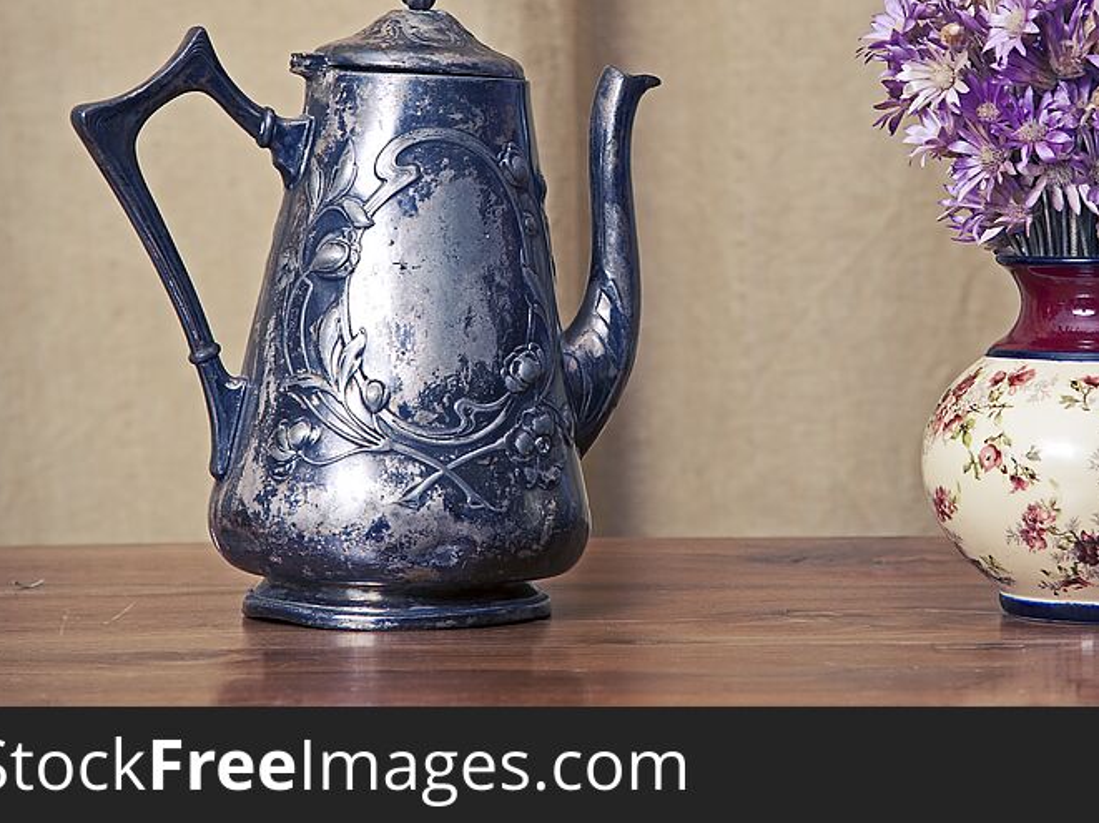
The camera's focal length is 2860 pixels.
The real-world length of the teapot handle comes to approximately 16.1 cm.
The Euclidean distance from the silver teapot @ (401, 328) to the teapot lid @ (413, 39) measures 10.7 cm.
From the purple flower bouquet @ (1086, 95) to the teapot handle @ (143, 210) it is 34.0 cm.
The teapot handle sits 103.5 cm from the camera.
